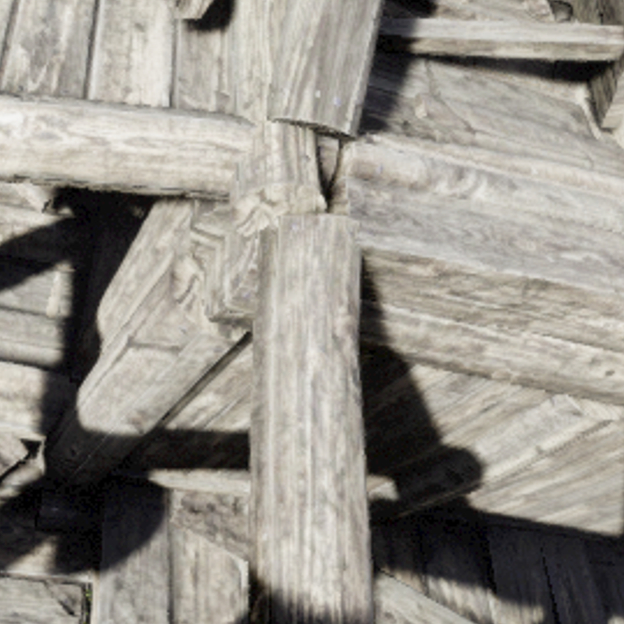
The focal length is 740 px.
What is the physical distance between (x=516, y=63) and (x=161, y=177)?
2.74m

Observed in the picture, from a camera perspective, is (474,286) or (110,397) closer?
(474,286)

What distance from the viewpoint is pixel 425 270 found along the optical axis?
3.54 m

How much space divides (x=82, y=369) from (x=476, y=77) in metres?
3.39

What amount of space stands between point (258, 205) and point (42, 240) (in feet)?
11.1

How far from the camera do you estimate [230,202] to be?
3.36m

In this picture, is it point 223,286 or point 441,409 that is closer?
point 223,286

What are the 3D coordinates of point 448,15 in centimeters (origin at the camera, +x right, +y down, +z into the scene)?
(84, -194, 492)

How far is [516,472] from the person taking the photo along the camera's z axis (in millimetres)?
5350

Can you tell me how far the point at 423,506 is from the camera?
583 centimetres

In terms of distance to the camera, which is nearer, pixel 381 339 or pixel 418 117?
pixel 381 339

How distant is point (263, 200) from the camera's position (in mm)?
3316

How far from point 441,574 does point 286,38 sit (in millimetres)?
4554

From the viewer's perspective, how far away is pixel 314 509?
2797mm

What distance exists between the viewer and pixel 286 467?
2.87 metres

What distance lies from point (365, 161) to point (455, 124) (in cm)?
97

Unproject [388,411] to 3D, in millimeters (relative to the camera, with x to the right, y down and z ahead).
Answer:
(421, 595, 4844)

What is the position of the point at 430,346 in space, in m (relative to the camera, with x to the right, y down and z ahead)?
(0.56, 0.16, 3.98)

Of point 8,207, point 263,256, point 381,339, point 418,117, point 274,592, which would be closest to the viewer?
point 274,592

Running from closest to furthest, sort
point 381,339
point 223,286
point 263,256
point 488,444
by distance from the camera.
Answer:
point 263,256, point 223,286, point 381,339, point 488,444

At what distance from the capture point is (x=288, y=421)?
2.93 meters

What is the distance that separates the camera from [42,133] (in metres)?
3.10

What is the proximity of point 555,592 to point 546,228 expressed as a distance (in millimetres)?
3876
